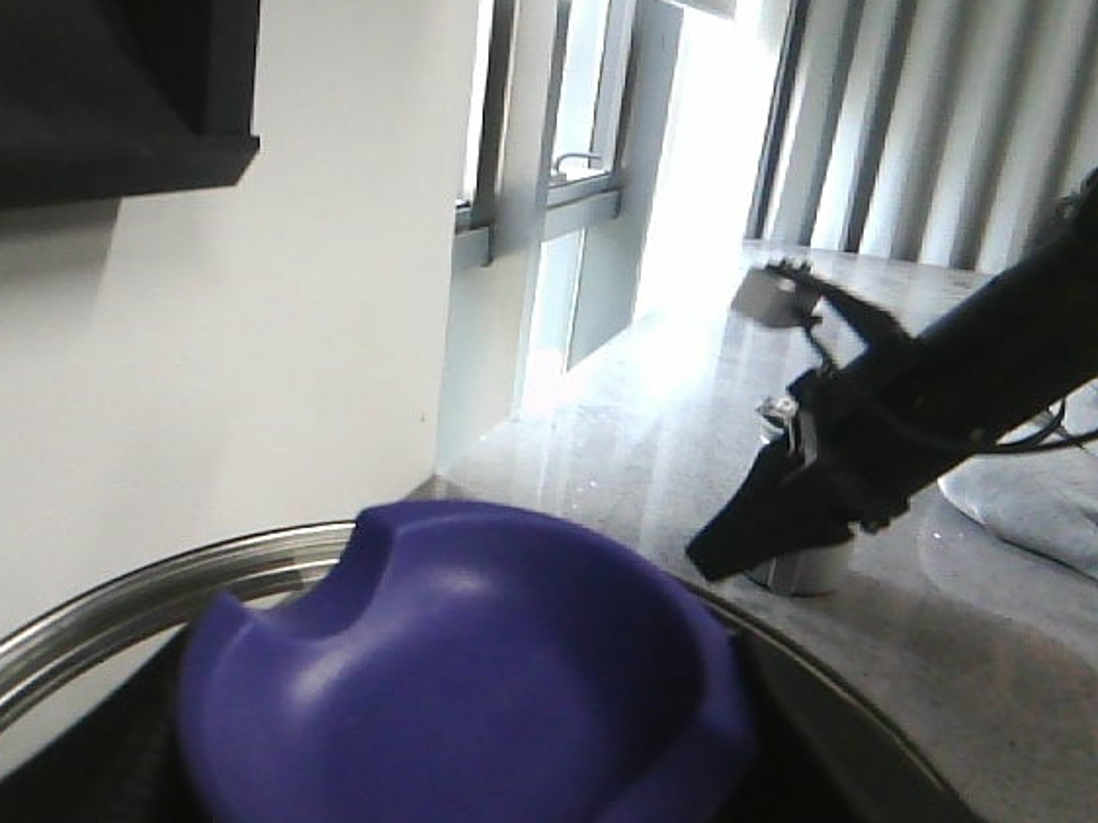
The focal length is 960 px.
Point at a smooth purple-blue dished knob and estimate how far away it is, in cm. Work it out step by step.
Pixel: (493, 730)
Endpoints: (180, 714), (747, 714)
Apparent span = 747 − 180 = 567 px
Physical span ≈ 5.5 cm
Distance from the camera = focal length × physical span ÷ apparent span = 960 × 5.5 ÷ 567 = 9.3 cm
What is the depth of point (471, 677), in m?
0.102
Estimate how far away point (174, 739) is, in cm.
8.9
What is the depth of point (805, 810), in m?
0.086
